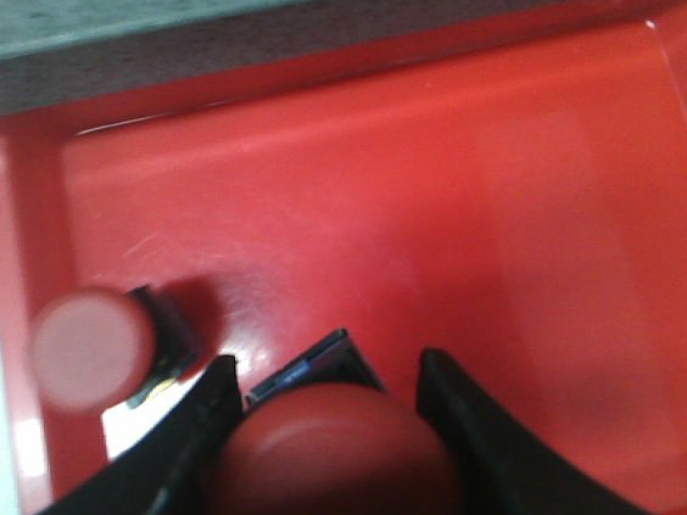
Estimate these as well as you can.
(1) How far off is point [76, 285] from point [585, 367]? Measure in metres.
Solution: 0.222
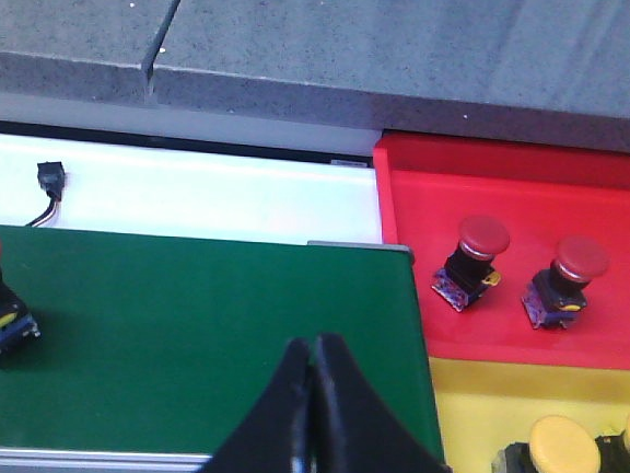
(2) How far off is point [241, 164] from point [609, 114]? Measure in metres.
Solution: 0.348
